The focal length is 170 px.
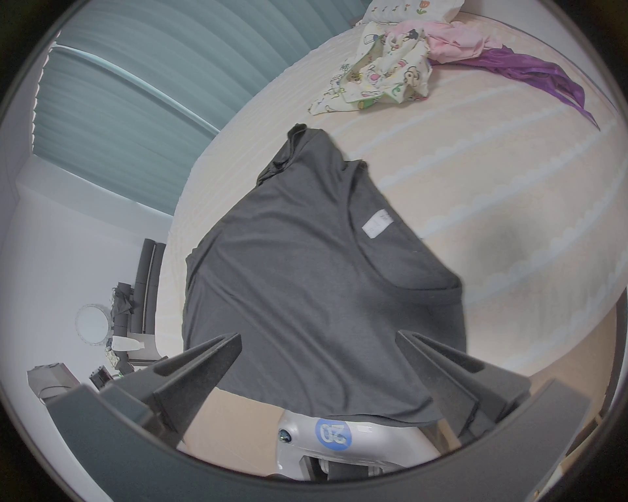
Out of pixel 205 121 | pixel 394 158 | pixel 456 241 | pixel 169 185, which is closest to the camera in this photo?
pixel 456 241

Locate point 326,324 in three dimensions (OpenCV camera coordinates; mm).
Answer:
(15, 81, 179)

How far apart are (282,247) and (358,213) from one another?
0.124m

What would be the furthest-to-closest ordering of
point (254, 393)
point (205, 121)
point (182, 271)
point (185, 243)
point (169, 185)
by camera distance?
point (169, 185)
point (205, 121)
point (185, 243)
point (182, 271)
point (254, 393)

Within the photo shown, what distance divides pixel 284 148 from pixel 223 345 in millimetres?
360

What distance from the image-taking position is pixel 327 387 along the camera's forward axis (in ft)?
0.527

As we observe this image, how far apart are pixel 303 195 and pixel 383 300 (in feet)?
0.624

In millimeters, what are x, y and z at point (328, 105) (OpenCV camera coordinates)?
(30, -296, 276)

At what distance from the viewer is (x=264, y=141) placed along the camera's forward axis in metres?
0.428

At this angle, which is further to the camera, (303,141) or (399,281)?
(303,141)

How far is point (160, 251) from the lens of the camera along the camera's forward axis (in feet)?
5.758

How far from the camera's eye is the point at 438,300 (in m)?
0.126

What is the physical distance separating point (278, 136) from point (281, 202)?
24.4cm

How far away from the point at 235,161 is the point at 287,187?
1.237 feet

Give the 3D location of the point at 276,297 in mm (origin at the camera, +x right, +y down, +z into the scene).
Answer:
(-52, 66, 233)

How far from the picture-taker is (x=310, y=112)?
0.320 meters

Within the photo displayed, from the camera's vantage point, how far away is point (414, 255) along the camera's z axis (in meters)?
0.151

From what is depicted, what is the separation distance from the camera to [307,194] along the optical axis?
9.96 inches

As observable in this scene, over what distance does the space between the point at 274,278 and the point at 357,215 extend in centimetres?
14.7

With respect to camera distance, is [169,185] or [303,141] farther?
[169,185]

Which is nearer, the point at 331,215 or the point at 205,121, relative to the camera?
the point at 331,215

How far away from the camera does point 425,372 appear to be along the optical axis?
5.7 centimetres

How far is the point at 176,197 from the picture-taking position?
5.758ft
